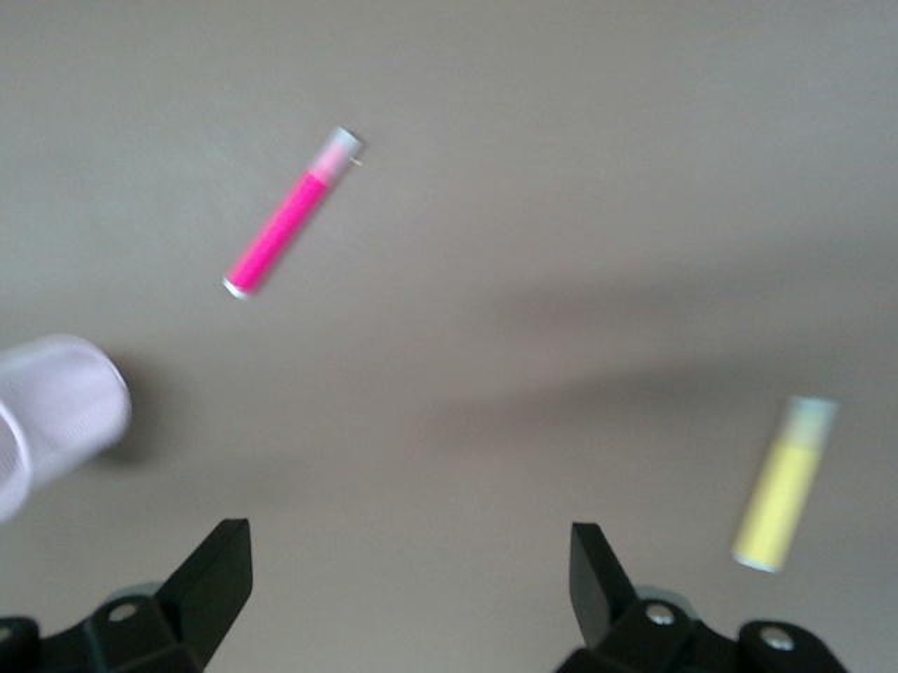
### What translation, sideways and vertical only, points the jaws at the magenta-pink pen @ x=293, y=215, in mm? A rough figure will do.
left by 93; up by 119

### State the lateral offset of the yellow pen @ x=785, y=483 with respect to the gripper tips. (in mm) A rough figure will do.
right by 252

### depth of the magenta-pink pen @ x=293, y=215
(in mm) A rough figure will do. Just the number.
363

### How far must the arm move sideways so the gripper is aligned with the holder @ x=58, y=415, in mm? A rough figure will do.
left by 231

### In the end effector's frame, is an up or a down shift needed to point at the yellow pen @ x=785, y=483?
down

